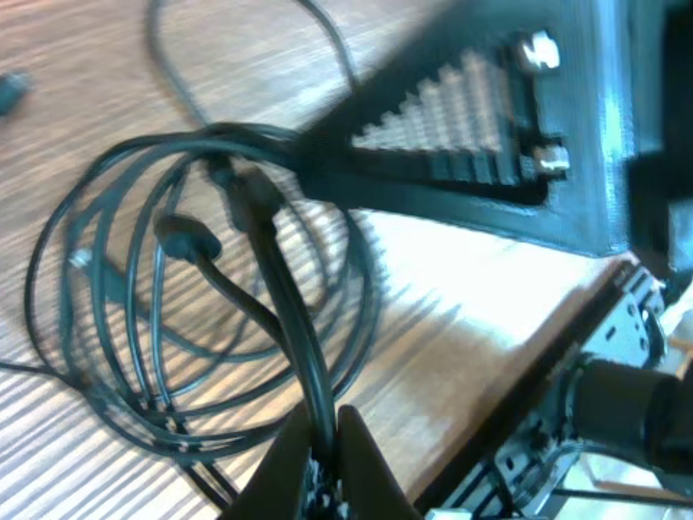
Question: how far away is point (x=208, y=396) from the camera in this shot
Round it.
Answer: 24 centimetres.

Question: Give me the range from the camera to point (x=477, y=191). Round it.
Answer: 11 centimetres.

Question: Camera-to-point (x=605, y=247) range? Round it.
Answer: 10 centimetres.

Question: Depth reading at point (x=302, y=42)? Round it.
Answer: 27 centimetres.

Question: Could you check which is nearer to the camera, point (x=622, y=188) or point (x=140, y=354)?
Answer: Point (x=622, y=188).

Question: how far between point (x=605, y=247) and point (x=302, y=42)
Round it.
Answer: 22 centimetres.

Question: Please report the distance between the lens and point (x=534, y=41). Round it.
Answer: 9 centimetres.

